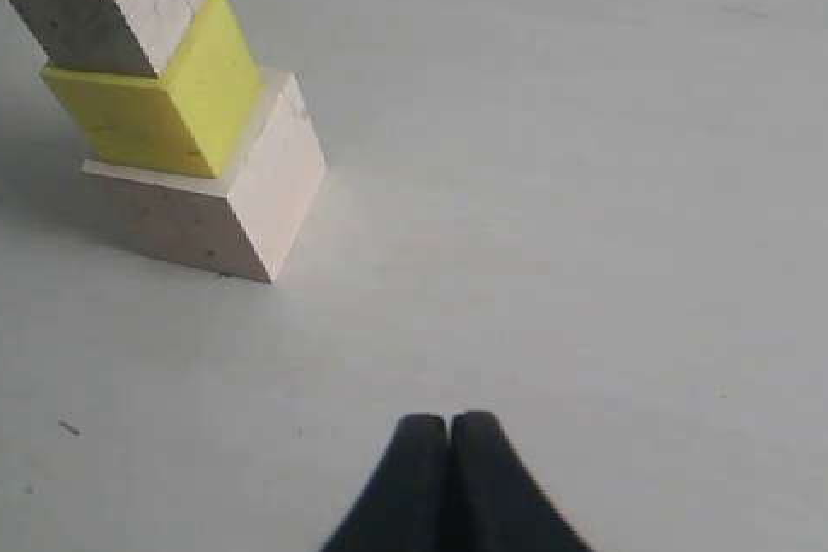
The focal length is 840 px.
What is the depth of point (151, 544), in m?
0.382
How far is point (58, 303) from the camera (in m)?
0.461
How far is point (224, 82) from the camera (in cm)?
38.1
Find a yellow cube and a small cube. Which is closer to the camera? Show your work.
Yellow cube: at (176, 122), depth ≈ 35.7 cm
Small cube: at (233, 224), depth ≈ 40.5 cm
Compare the depths: 35.7 < 40.5
Answer: yellow cube
